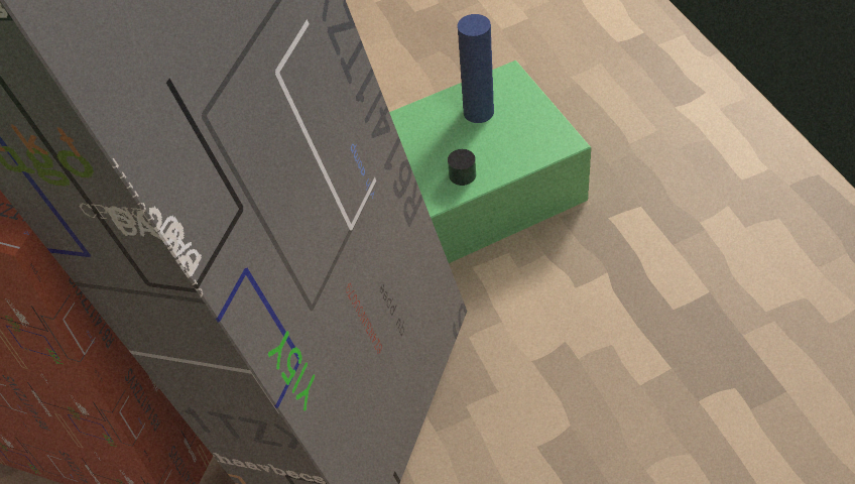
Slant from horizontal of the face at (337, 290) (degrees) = 78
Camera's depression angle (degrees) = 51
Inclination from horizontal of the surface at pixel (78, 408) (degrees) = 90
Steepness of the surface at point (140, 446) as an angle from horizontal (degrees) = 90
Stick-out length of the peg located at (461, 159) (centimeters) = 1
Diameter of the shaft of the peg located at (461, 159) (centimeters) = 1
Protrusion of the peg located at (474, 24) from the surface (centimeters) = 5
